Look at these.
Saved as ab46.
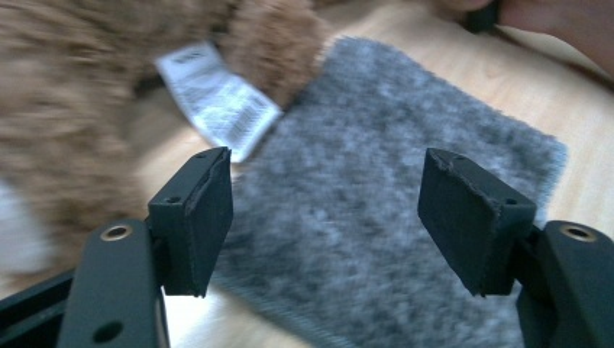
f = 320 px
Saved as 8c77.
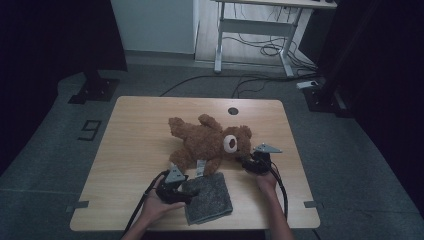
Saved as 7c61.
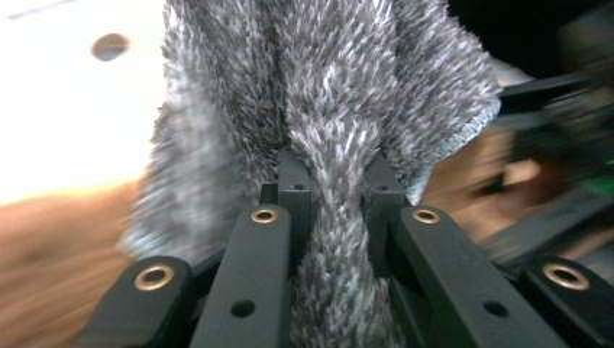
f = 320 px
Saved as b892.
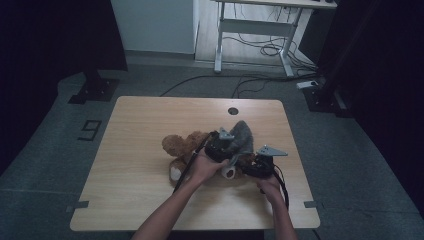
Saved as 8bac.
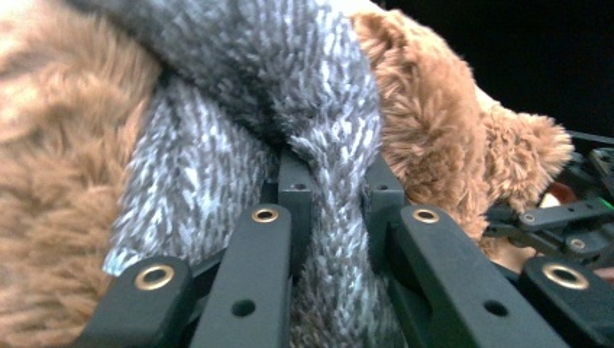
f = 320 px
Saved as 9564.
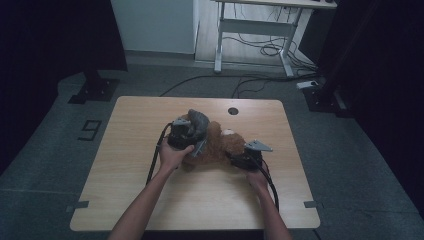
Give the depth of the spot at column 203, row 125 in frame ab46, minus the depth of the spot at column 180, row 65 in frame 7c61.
2.9 in
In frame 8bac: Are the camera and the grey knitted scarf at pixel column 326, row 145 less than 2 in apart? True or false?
false
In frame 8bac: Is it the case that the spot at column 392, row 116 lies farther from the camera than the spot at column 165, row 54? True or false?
true
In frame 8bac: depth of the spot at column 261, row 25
approx. 3.4 in
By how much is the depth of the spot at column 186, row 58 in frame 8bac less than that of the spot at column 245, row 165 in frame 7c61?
0.9 in
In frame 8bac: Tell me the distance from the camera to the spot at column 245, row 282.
approx. 2.2 in
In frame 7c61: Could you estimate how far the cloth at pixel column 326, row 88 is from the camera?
approx. 3.4 in
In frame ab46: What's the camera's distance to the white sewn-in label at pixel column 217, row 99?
approx. 6.9 in
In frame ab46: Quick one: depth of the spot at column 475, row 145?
approx. 7.3 in
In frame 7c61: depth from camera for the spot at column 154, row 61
approx. 11.8 in
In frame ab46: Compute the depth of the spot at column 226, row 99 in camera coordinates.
approx. 6.9 in
